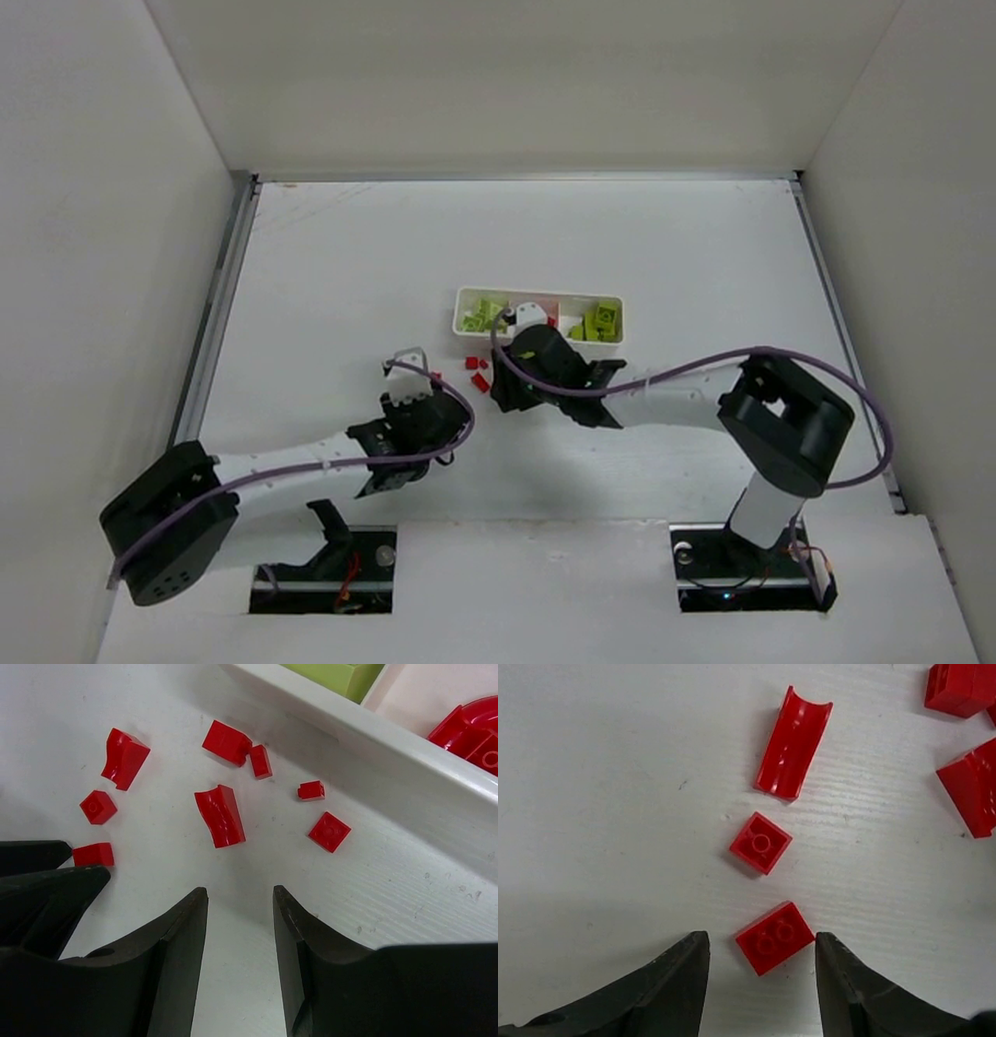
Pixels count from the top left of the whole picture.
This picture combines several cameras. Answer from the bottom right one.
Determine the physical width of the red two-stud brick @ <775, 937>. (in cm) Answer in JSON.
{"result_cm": 1.6}
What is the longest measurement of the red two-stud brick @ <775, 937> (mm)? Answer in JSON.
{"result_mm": 24}
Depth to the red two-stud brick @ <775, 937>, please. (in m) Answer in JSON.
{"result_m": 0.149}
